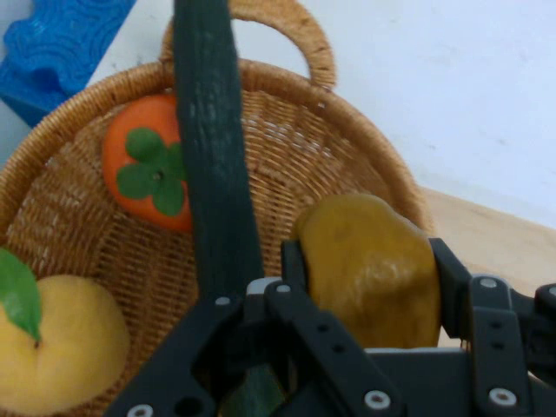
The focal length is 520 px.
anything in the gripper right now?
Yes, it appears to have a lumpy brownish-yellow object between its black fingers.
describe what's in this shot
A black gripper is over a wicker basket with an orange persimmon, a yellow fruit with a green leaf and a long dark green vegetable-like item, with a brownish-yellow lump by the fingers and a blue object on the white surface nearby.
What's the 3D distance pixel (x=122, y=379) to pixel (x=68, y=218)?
Roughly 10.8 centimetres
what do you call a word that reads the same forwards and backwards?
It's called a palindrome.
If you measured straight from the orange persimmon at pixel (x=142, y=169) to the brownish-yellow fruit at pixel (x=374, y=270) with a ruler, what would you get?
Roughly 18.7 centimetres
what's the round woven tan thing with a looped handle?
It's a wicker basket.
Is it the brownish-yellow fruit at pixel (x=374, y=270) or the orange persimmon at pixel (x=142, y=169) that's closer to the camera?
The brownish-yellow fruit
